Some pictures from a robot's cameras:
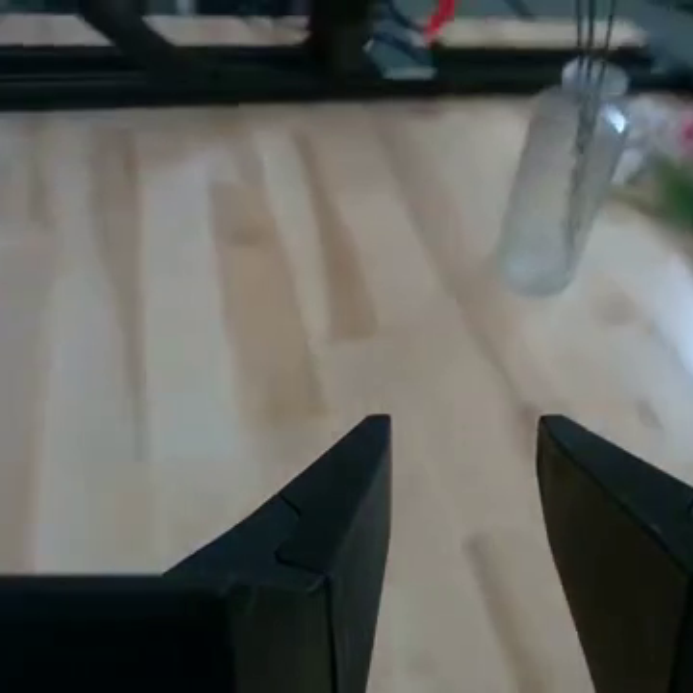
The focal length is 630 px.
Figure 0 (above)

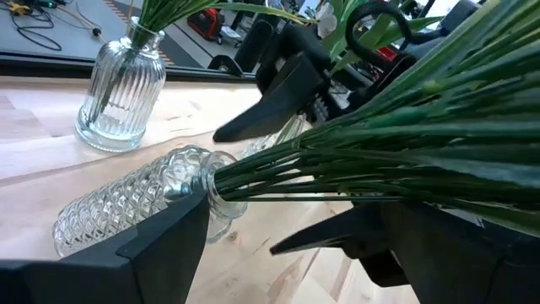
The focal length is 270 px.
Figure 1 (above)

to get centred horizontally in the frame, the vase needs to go right.
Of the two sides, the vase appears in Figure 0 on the right.
